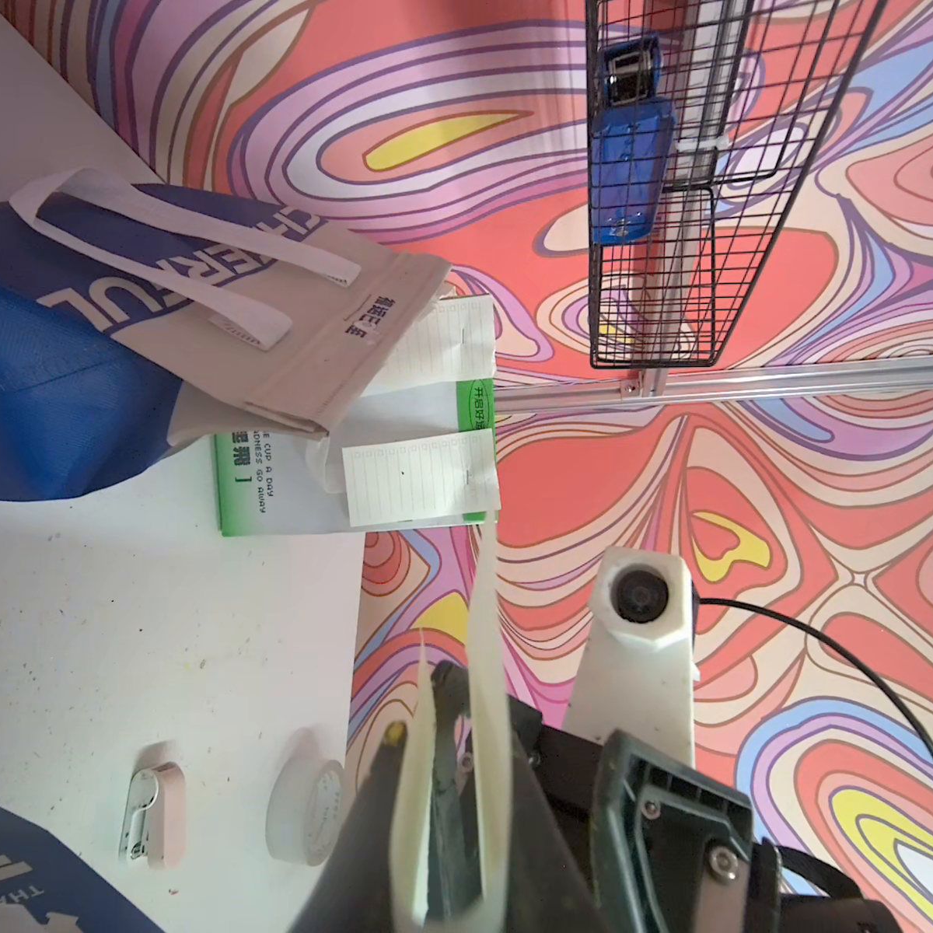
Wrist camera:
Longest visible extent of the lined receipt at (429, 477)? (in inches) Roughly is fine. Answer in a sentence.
The estimate for the length of the lined receipt at (429, 477) is 5 inches.
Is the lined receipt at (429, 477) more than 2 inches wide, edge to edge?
yes
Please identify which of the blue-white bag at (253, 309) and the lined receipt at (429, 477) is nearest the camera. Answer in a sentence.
From the camera's viewpoint, the closer of the blue-white bag at (253, 309) and the lined receipt at (429, 477) is the blue-white bag.
